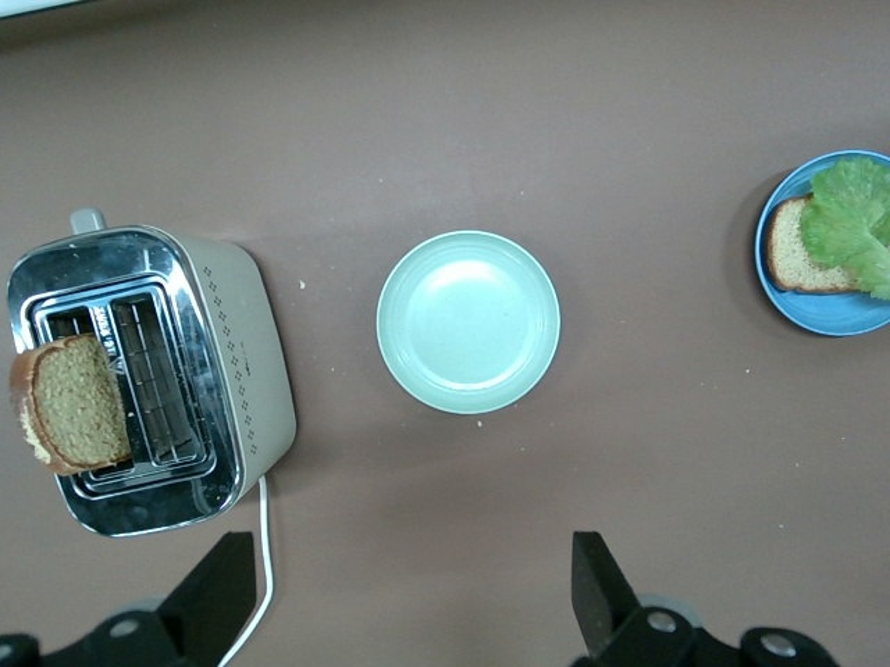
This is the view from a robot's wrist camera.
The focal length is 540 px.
> If the gripper closed right now aiming at the toaster, on which side of the toaster, from the camera's view, would the gripper close, right or left?
right
> Which half of the picture (left or right) would you mask so that the toaster stays visible?
right
